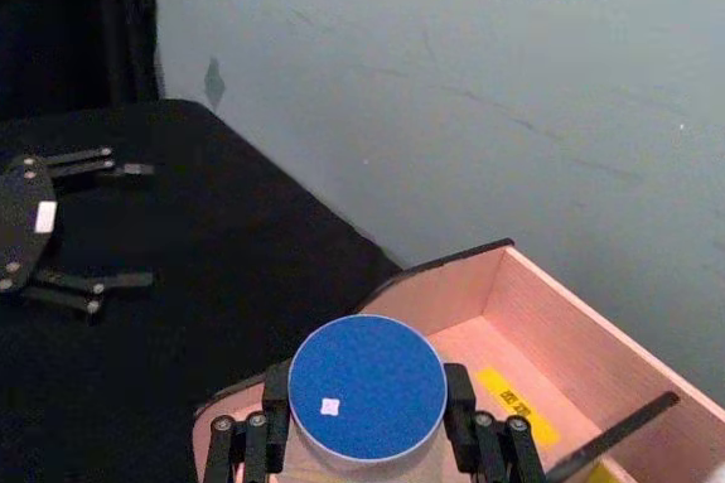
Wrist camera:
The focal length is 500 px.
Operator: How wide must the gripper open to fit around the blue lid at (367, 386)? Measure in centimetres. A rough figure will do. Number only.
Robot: 5
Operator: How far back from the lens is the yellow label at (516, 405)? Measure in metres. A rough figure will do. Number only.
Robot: 0.26
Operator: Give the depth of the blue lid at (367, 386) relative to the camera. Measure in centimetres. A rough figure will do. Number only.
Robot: 14
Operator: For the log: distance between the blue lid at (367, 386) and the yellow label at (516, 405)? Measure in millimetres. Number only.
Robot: 149
